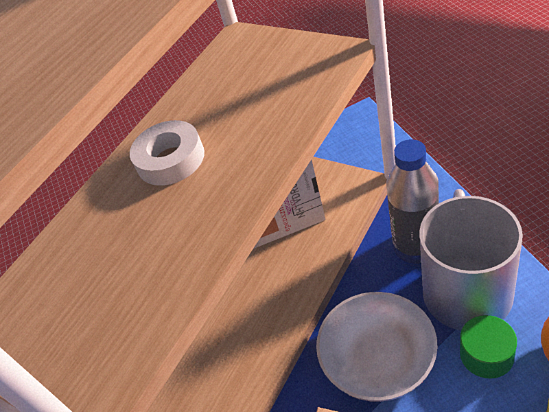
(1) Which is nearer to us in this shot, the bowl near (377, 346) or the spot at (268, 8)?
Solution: the bowl near (377, 346)
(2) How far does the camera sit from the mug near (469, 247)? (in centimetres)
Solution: 65.9 cm
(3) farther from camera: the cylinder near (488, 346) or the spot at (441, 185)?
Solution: the spot at (441, 185)
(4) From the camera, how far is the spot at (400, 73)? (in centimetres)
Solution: 200.1 cm
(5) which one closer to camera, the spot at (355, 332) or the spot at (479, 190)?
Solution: the spot at (355, 332)
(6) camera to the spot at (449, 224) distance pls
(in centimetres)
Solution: 63.0 cm
